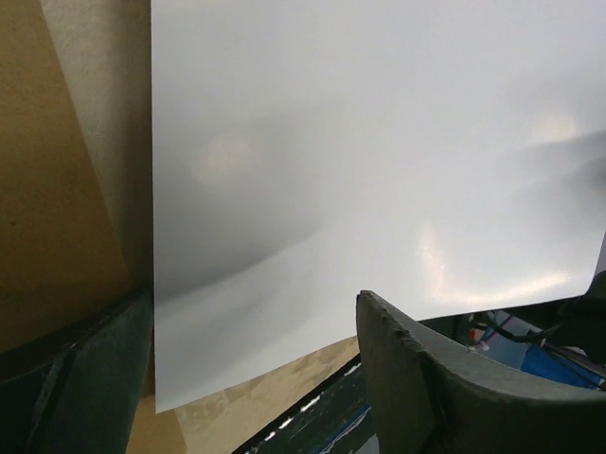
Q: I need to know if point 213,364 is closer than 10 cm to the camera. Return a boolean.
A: False
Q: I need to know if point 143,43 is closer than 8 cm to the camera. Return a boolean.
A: False
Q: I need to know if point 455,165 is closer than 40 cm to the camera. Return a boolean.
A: True
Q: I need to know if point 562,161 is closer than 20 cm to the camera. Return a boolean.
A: False
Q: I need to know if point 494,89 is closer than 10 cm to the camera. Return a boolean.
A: False
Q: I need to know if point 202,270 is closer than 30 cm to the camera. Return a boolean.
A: True
